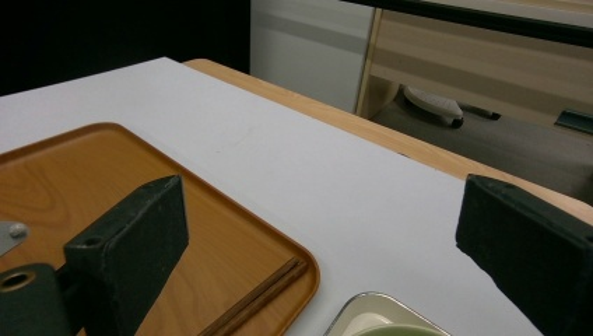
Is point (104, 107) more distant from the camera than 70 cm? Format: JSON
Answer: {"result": false}
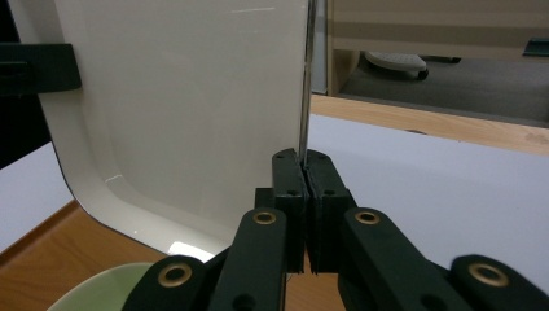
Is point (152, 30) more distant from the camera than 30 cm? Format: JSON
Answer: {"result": false}
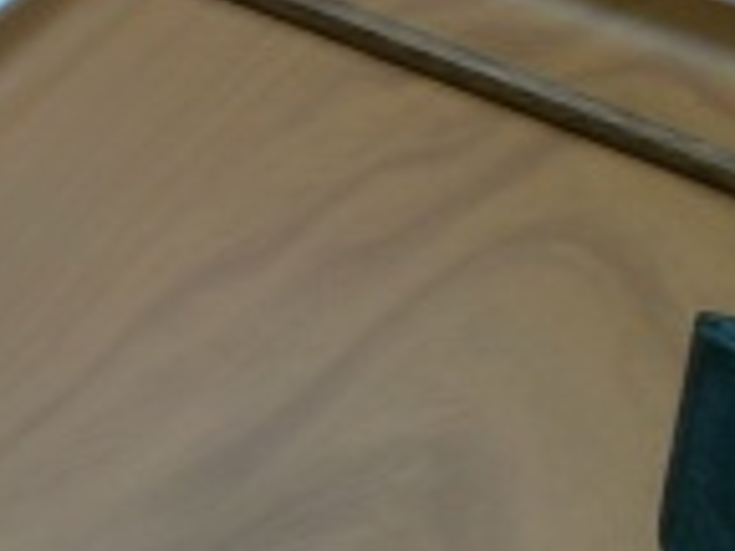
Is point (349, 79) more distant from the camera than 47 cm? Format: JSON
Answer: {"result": false}
